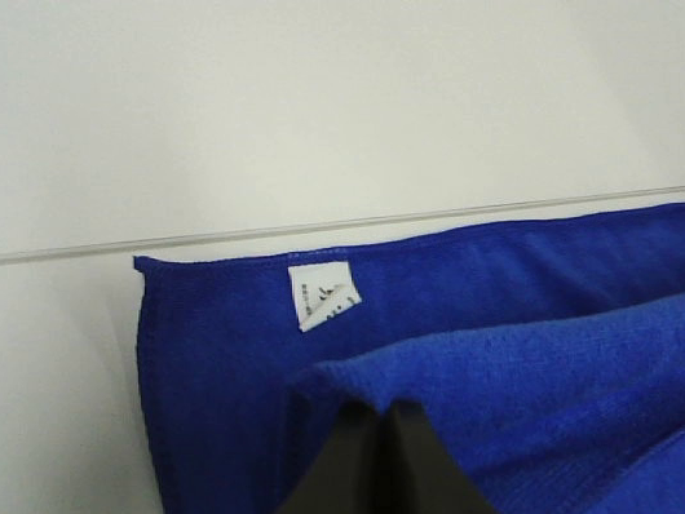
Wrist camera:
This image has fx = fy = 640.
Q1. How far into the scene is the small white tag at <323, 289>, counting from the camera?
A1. Looks like 9.6 in.

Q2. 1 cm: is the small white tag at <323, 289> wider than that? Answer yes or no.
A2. yes

